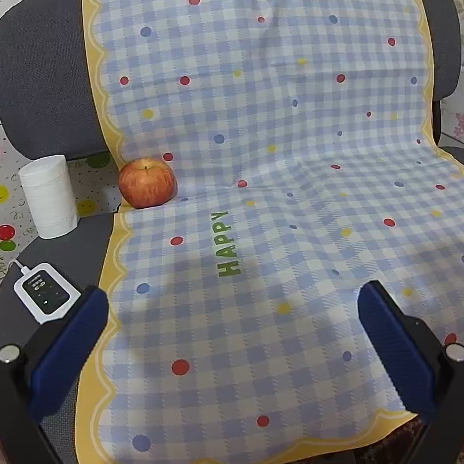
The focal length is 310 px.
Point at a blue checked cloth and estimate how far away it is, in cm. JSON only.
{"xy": [279, 79], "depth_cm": 42.9}
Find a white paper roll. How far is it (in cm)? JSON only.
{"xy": [46, 179], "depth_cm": 36.7}
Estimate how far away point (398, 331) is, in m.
0.077
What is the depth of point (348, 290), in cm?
26.5
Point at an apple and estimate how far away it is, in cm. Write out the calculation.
Pixel: (147, 182)
Opposite edges: (119, 187), (174, 177)
Span in pixels = sqrt((174 - 119)^2 + (187 - 177)^2) = 56 px
True span: about 8.1 cm
Distance = focal length * true span / span in pixels = 310 * 8.1 / 56 = 44.8 cm
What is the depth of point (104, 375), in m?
0.233
